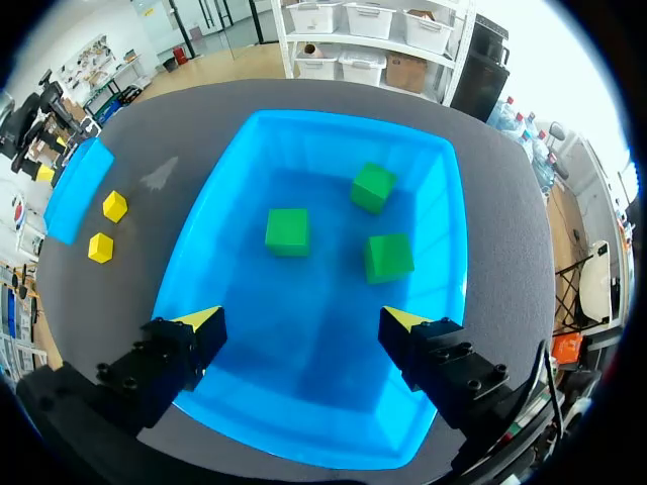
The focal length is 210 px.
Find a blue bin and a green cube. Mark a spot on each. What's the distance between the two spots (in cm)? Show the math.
Blue bin: at (301, 384), depth: about 13.8 cm
Green cube: at (288, 227), depth: about 15.4 cm
Gap across the image: about 12.3 cm
Depth gap = 15.4 - 13.8 = 1.6 cm
Total distance = sqrt(gap across the image^2 + depth gap^2) = sqrt(12.3^2 + 1.6^2) = 12.4 cm
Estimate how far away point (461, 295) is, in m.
0.095
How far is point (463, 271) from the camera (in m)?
0.099
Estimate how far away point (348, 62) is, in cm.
96.9
